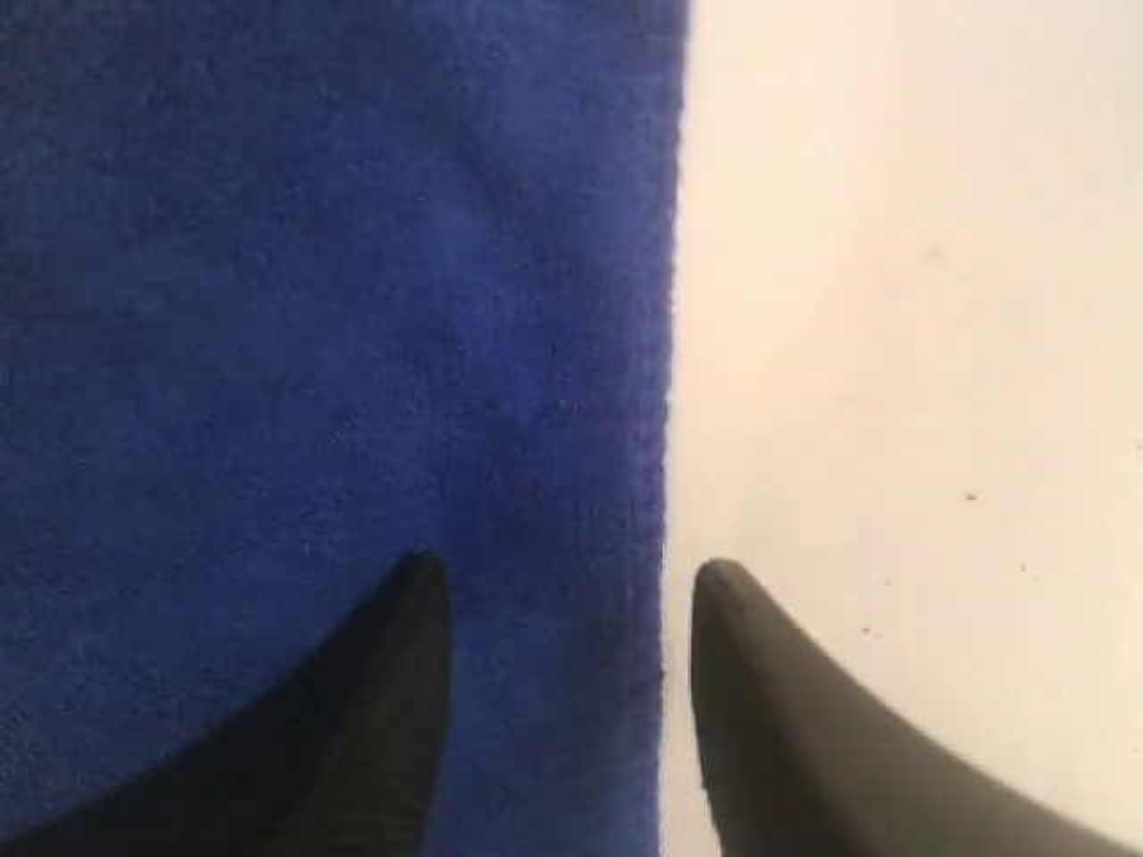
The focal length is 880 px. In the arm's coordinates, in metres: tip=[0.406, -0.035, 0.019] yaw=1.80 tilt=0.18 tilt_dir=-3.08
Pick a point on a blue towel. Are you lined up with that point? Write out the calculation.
Blue towel: at (334, 250)
Spot straight below the gripper: (562, 595)
Error right in the image ≈ -0.032 m
Error up in the image ≈ 0.049 m
Image right, in the arm's axes = (cos(yaw), sin(yaw)) = (cos(1.80), sin(1.80)) = (-0.227, 0.974)
Image up, in the arm's axes = (-sin(yaw), cos(yaw)) = (-0.974, -0.227)
Move = error right × image right + error up × image up = -0.032 × (-0.227, 0.974) + 0.049 × (-0.974, -0.227) = (-0.040, -0.042) m
Goal = tip + move = (0.406, -0.035) + (-0.040, -0.042) = (0.366, -0.077) m
Distance to move = √((-0.040)² + (-0.042)²) = 0.058 m
Lined up (within 0.02 m)? 0.058 ≥ 0.02, so no
